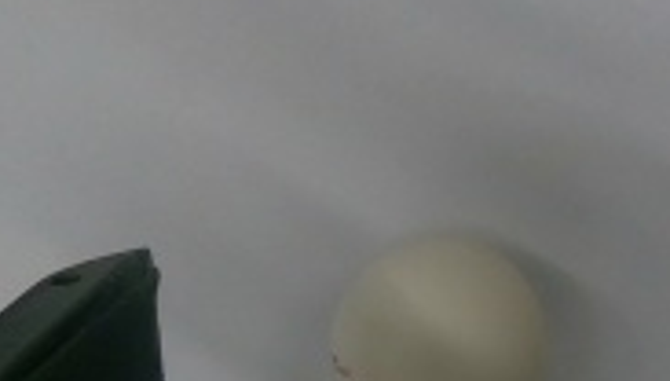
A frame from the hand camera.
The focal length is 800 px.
**What depth would a depth sensor at the camera report for the surface at [477, 49]?**
~190 millimeters

**What depth would a depth sensor at the camera report for the surface at [111, 206]?**
~186 millimeters

**What depth would a depth sensor at the camera report for the surface at [20, 371]?**
~69 millimeters

**What depth would a depth sensor at the camera report for the surface at [104, 217]?**
~185 millimeters

**What depth would a depth sensor at the camera report for the surface at [452, 195]?**
~179 millimeters

